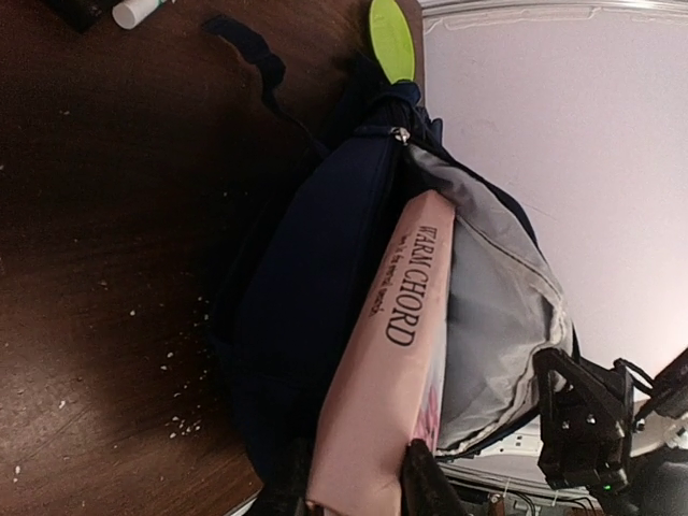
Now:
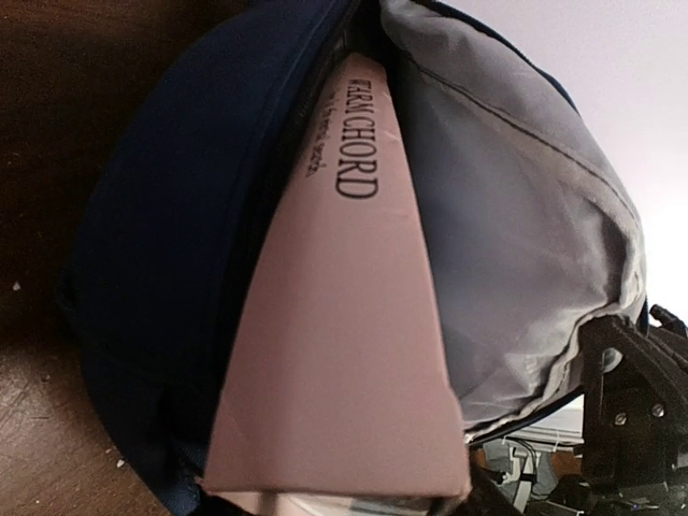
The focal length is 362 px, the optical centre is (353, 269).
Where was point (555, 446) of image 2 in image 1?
[554, 501]
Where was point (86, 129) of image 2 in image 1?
[178, 226]
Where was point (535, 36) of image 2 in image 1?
[536, 121]
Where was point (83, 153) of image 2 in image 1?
[176, 240]
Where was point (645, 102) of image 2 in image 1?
[637, 176]
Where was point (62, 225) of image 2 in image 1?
[162, 281]
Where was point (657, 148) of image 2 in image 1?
[648, 219]
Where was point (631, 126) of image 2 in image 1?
[623, 200]
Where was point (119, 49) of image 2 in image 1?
[198, 176]
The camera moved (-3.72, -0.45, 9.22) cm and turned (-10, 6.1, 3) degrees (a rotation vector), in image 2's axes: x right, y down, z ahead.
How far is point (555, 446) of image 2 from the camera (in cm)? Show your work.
Match in image 1: (554, 501)
Lens distortion: too large to triangulate
Estimated depth ≈ 60.6 cm
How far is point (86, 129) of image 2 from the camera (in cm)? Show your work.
Match in image 1: (178, 226)
Lens distortion: too large to triangulate
Estimated depth ≈ 10.6 cm
